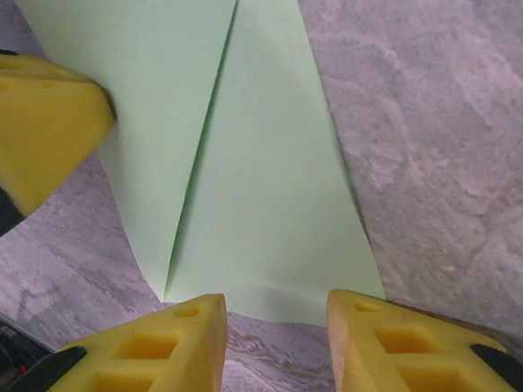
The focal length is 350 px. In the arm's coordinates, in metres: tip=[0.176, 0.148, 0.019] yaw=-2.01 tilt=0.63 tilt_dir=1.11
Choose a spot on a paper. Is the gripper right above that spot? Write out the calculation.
Paper: at (270, 233)
Going straight down, the gripper lands at: (296, 289)
Gap right in the image ≈ -0.008 m
Gap up in the image ≈ 0.017 m
Image right, in the arm's axes = (cos(yaw), sin(yaw)) = (cos(-2.01), sin(-2.01)) = (-0.425, -0.905)
Image up, in the arm's axes = (-sin(yaw), cos(yaw)) = (0.905, -0.425)
Move = gap right × image right + gap up × image up = -0.008 × (-0.425, -0.905) + 0.017 × (0.905, -0.425) = (0.019, 0.000) m
New position = tip + move = (0.176, 0.148) + (0.019, 0.000) = (0.195, 0.148) m
Length of the move = √(0.019² + 0.000²) = 0.019 m
Lined up (within 0.02 m)? 0.019 < 0.02, so yes
